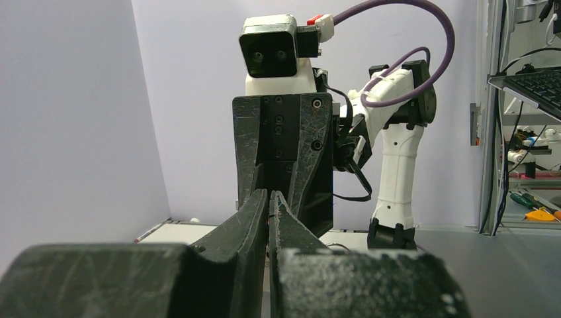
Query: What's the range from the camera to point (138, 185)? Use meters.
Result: 0.959
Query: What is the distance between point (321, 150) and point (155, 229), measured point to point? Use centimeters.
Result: 96.7
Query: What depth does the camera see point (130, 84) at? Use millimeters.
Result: 924
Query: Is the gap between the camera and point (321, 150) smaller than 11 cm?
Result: Nope
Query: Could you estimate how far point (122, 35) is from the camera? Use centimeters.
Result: 88.8
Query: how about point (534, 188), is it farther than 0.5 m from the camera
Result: Yep
